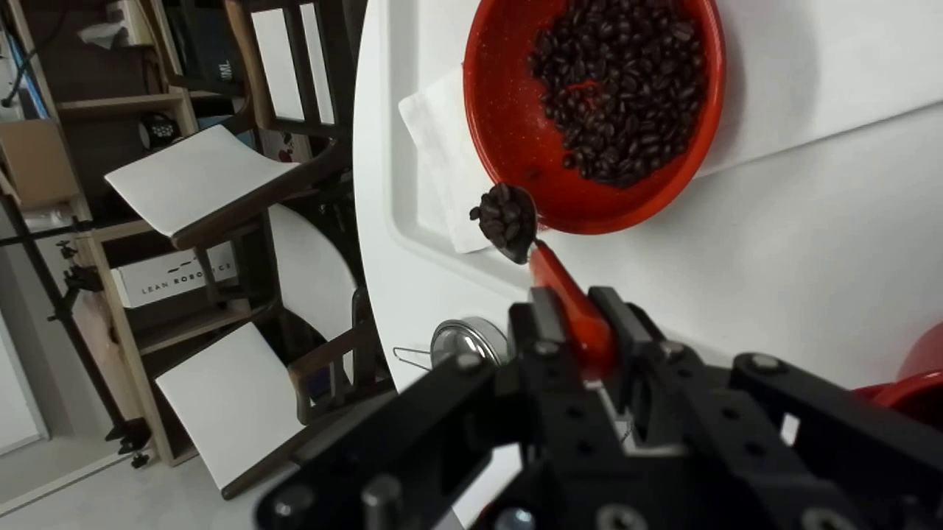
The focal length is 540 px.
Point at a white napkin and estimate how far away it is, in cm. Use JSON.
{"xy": [433, 107], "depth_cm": 43.6}
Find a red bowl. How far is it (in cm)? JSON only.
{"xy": [584, 207], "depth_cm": 32.7}
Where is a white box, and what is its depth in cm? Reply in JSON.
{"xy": [162, 277], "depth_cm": 137.2}
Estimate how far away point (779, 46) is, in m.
0.262
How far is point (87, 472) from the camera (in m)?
1.505
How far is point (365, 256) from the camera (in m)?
0.599
